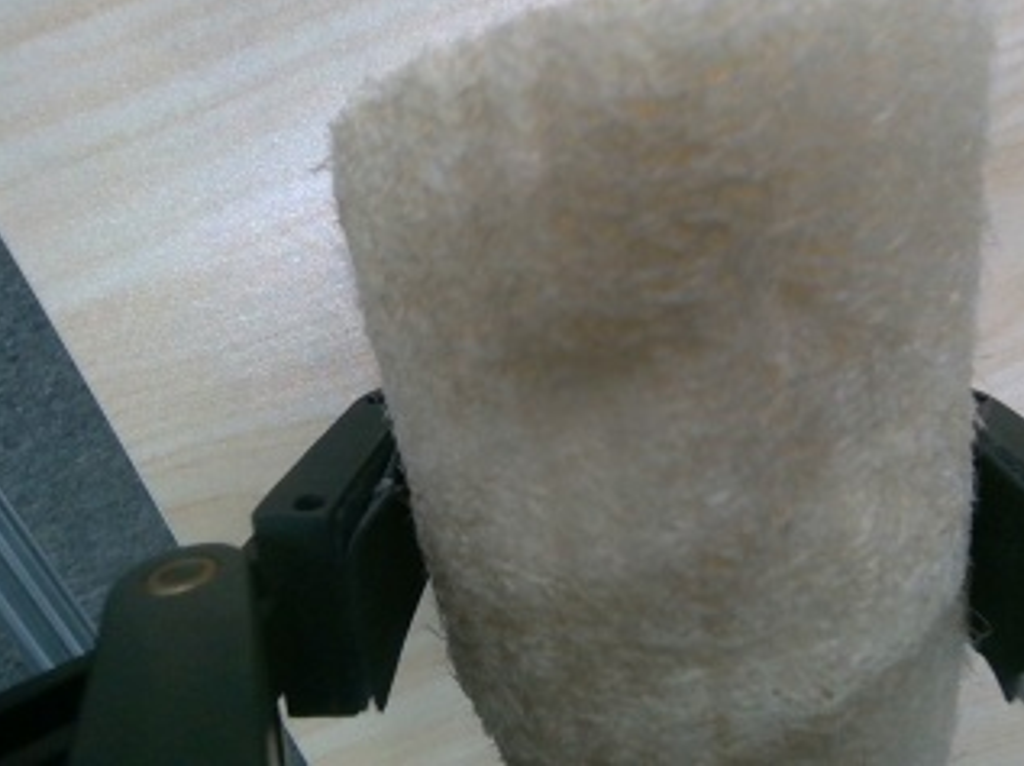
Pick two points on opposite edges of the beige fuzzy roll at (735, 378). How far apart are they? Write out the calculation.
Physical size ≈ 5.5 cm
Edge pixels: (382, 378), (970, 378)
Apparent size = 970 - 382 = 588 px
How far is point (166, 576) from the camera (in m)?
0.064
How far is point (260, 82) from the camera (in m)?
0.103
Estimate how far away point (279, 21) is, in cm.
10.1
